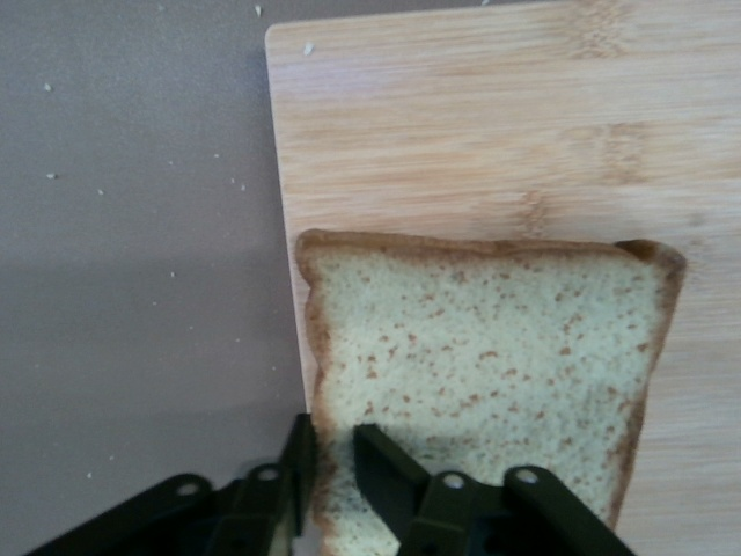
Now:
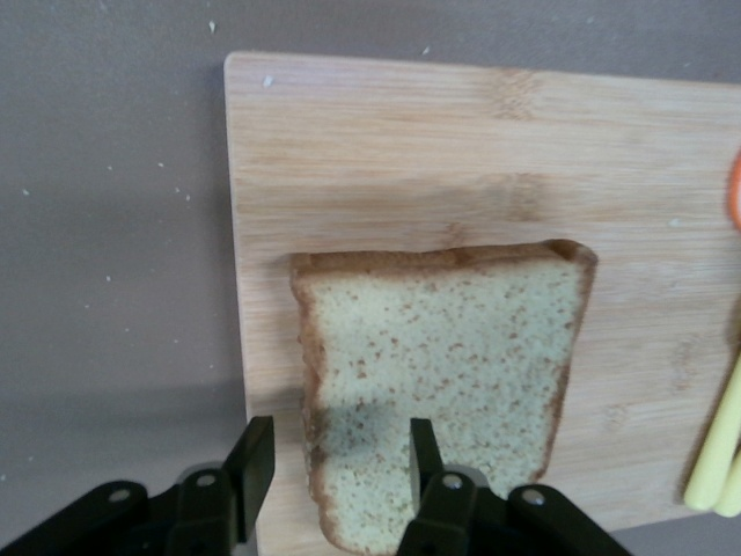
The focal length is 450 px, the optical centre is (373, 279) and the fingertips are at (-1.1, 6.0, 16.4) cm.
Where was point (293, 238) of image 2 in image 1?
[346, 218]
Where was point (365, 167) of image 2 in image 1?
[419, 132]
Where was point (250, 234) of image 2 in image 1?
[300, 216]
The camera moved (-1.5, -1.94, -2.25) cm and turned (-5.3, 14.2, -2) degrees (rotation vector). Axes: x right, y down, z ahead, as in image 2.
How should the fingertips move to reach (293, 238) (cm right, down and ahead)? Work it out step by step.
Match in image 1: (346, 218)
Lens distortion: small
Without the rotation = (346, 218) rotated by (5.3, -14.2, 2) degrees = (231, 168)
Disparity in y = 168 - 238 = -70 px
Pixels from centre = 168 - 279 = -111 px
Depth = (focal length * move down - pixels from centre * move ahead) / disparity = (450 * (-1.94) - (-111) * (-2.25)) / (-70) = (-873 - 249.75) / (-70) = -1122.75 / (-70) = 16.0 cm
Right of the camera = (x - centre x) * depth / focal length = (293 - 373) * 16.0 / 450 = -2.8 cm
Down from the camera = (y - centre y) * depth / focal length = (238 - 279) * 16.0 / 450 = -1.5 cm
From the fingertips = (right, down, depth) - fingertips = (-2.8, -1.5, 16.0) - (-1.1, 6.0, 16.4) = (-1.7, -7.5, -0.4) cm
Between the fingers? no
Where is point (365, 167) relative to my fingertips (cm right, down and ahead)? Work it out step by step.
Match in image 1: (419, 132)
Lens distortion: small
Without the rotation = (419, 132) rotated by (5.3, -14.2, 2) degrees = (313, 83)
Disparity in y = 83 - 167 = -84 px
Pixels from centre = 83 - 279 = -196 px
Depth = (focal length * move down - pixels from centre * move ahead) / disparity = (450 * (-1.94) - (-196) * (-2.25)) / (-84) = (-873 - 441) / (-84) = -1314 / (-84) = 15.6 cm
Right of the camera = (x - centre x) * depth / focal length = (365 - 373) * 15.6 / 450 = -0.3 cm
Down from the camera = (y - centre y) * depth / focal length = (167 - 279) * 15.6 / 450 = -3.9 cm
From the fingertips = (right, down, depth) - fingertips = (-0.3, -3.9, 15.6) - (-1.1, 6.0, 16.4) = (0.8, -9.9, -0.8) cm
Between the fingers? no
